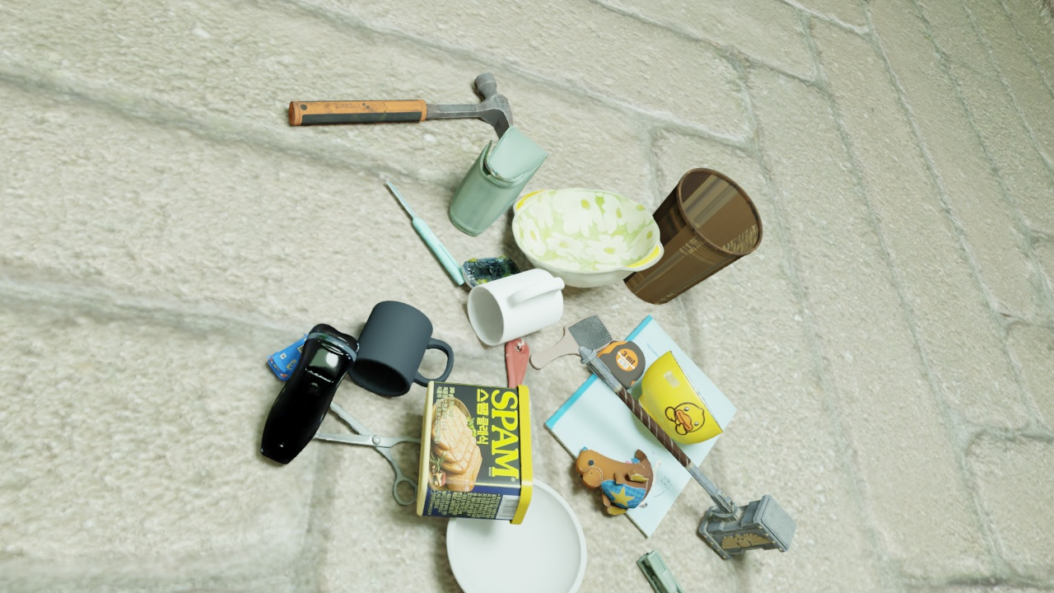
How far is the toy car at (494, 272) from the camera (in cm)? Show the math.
Edge pixels: (464, 277), (513, 261)
Real size ≈ 6.5 cm
Size in pixels = √((513 − 464)² + (277 − 261)²) = 52 px
Focal length ≈ 760 px
Depth = focal length × real size ÷ size in pixels = 760 × 6.5 ÷ 52 = 95.0 cm
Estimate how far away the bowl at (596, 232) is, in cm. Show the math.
Edge pixels: (513, 239), (660, 239)
Real size ≈ 19.2 cm
Size in pixels = 660 − 513 = 147 px
Depth = focal length × real size ÷ size in pixels = 760 × 19.2 ÷ 147 = 99.3 cm
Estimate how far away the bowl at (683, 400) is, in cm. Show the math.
Edge pixels: (651, 364), (703, 442)
Real size ≈ 11.4 cm
Size in pixels = √((703 − 651)² + (442 − 364)²) = 94 px
Depth = focal length × real size ÷ size in pixels = 760 × 11.4 ÷ 94 = 92.2 cm
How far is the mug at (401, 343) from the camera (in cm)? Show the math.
Edge pixels: (348, 370), (451, 370)
Real size ≈ 11.1 cm
Size in pixels = 451 − 348 = 103 px
Depth = focal length × real size ÷ size in pixels = 760 × 11.1 ÷ 103 = 81.9 cm
